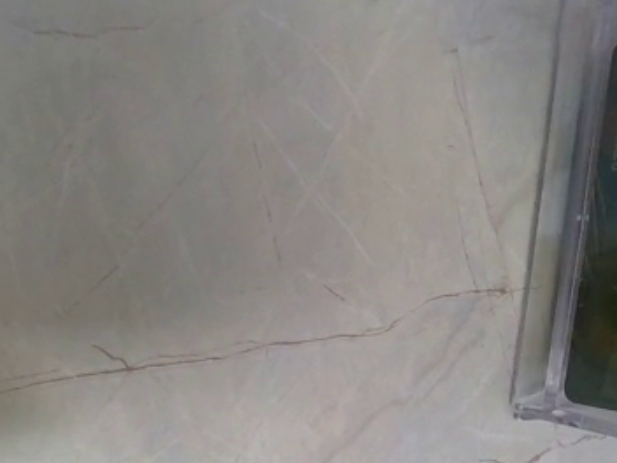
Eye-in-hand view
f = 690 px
Which is nearer to the camera, would you say: point (309, 307) or point (144, 304)?

Point (144, 304), by the look of it.

Estimate depth: point (95, 318). No need to be exact.

Roughly 109mm.

Find the real distance, not the image one, between point (379, 25) and point (95, 318). No need to be exact.

Estimated: 77mm.

Order point (121, 107) and point (379, 25) by distance to the camera: which is closest?

Point (121, 107), I think.

Does point (198, 402) lie beyond 80mm of the camera?

yes

Find the distance between point (460, 11) and the camera. No need to be exact.

149mm from the camera.

